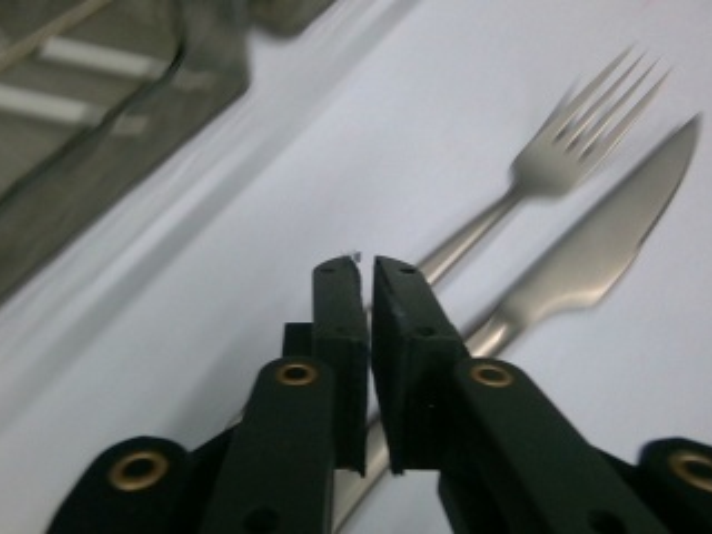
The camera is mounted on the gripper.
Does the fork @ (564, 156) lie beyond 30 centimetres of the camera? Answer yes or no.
no
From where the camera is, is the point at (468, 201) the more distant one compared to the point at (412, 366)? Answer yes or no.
yes
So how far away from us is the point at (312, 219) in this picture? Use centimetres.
16.8 centimetres
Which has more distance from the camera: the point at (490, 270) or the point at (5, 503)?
the point at (490, 270)
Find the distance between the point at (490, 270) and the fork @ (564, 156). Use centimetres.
5.9 centimetres
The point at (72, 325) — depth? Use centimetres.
14.4 centimetres
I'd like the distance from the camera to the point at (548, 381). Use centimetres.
14.8 centimetres
